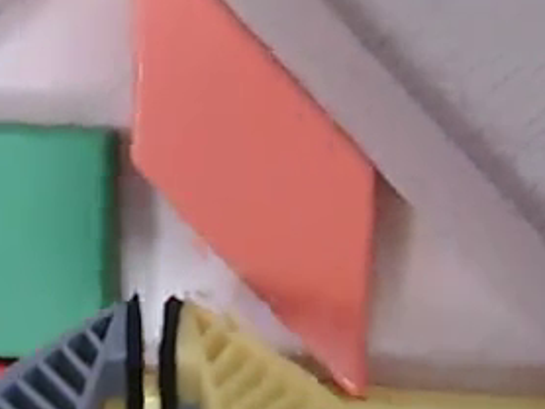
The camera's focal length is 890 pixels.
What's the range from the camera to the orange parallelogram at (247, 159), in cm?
13.0 cm.
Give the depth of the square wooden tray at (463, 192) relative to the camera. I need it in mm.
135 mm.
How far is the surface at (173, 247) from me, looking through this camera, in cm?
13.8 cm.
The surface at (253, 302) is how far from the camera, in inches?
5.5 in.
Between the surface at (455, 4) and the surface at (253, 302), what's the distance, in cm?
5.3 cm.
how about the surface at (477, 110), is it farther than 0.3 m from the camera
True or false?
False.
